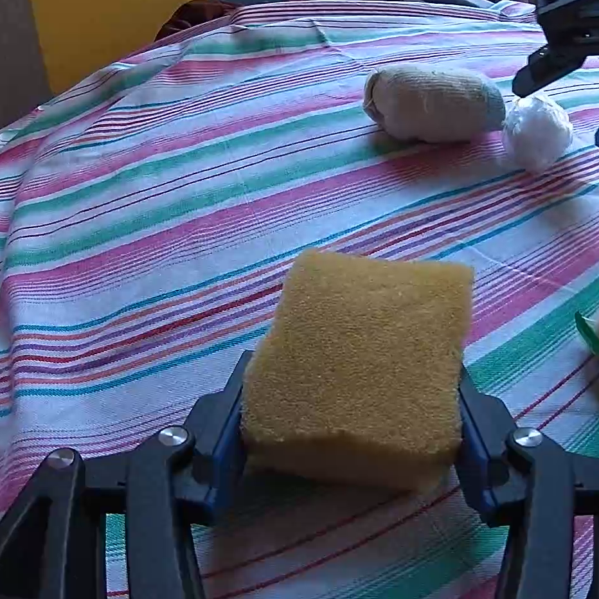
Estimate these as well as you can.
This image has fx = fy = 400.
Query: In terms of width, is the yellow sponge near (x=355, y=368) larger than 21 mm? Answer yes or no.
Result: yes
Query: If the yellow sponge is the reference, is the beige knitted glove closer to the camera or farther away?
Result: farther
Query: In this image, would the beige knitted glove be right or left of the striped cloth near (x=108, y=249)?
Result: right
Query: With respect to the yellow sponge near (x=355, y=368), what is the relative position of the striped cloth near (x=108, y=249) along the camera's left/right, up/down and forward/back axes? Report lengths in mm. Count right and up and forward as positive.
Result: (-115, 30, 70)
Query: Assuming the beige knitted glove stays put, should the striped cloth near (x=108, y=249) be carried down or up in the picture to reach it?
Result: up
